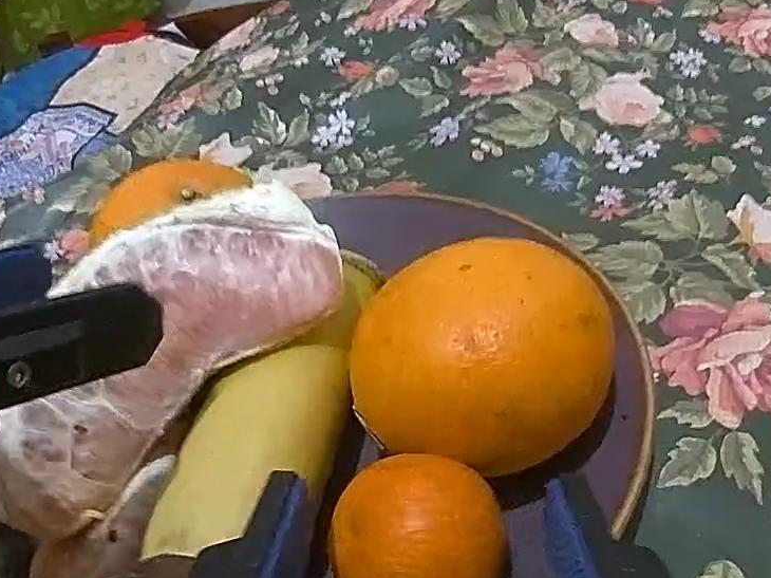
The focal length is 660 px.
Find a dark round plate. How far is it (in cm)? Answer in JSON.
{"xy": [626, 435], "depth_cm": 14.6}
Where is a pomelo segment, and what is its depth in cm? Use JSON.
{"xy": [221, 278], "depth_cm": 15.5}
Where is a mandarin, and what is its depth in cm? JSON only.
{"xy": [418, 541], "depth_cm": 11.5}
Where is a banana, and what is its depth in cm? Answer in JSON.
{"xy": [252, 447], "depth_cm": 14.0}
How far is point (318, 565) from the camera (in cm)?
14.6
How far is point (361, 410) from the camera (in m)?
0.15
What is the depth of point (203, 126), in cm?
32.4
